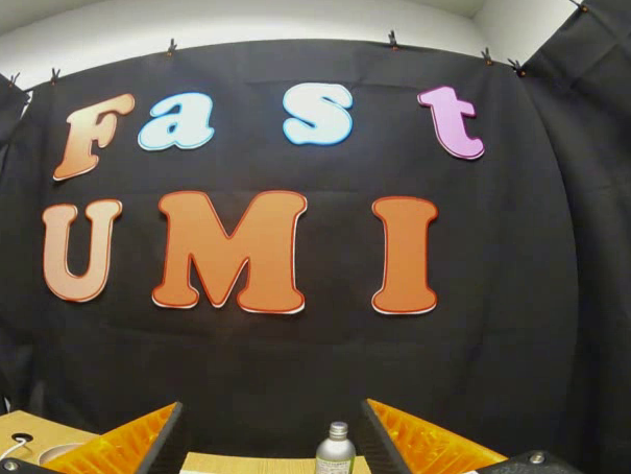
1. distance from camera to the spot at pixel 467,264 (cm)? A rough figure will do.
80 cm.
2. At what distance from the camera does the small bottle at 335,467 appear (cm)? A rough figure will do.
39 cm.
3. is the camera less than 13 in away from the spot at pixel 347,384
No.
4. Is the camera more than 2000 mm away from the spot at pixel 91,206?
No.
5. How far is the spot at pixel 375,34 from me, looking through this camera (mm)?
1105 mm.
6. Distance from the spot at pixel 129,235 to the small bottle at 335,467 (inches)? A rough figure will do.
30 in.
